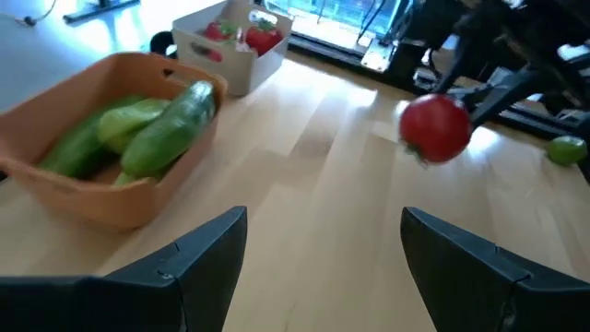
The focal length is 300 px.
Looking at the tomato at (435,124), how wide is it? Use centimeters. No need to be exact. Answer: 7 cm, roughly.
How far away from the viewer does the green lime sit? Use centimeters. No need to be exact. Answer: That's 50 cm.
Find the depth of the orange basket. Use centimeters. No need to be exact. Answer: Around 25 cm.
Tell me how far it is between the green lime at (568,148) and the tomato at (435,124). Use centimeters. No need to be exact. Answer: Roughly 39 cm.
